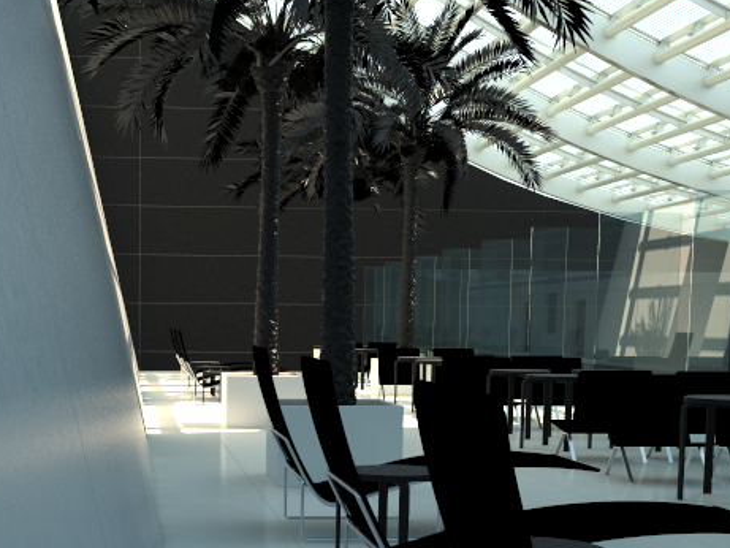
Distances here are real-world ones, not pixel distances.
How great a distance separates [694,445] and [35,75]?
8998mm

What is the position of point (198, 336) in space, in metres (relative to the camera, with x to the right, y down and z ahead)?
(-4.31, 1.61, 35.80)

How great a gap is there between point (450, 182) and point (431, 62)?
8603 mm

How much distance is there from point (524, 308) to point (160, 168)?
16.1m

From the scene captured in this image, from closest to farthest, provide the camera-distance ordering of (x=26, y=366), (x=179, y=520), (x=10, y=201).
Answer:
1. (x=26, y=366)
2. (x=10, y=201)
3. (x=179, y=520)

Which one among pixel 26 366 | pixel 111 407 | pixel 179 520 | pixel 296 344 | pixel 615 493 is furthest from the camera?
pixel 296 344

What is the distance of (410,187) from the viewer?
25.1 m

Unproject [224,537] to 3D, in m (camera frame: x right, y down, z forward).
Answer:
(-0.85, 1.58, 8.20)

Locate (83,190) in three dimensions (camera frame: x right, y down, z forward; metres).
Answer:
(-1.59, -0.47, 7.83)

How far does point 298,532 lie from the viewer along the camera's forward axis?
8.46 m

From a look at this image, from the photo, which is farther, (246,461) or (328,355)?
(246,461)

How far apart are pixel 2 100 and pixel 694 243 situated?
1303 centimetres

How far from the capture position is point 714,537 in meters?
8.65

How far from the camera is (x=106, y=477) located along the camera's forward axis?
8.33 feet

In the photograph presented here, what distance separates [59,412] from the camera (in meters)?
1.64

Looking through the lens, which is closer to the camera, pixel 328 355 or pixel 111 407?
pixel 111 407

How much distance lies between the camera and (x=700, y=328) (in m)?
14.4

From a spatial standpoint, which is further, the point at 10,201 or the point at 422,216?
the point at 422,216

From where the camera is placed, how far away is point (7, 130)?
1900 mm

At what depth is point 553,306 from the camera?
65.8 feet

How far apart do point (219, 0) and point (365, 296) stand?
21.1 metres

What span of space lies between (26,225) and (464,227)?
3536 cm

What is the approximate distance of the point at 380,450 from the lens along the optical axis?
11.0m
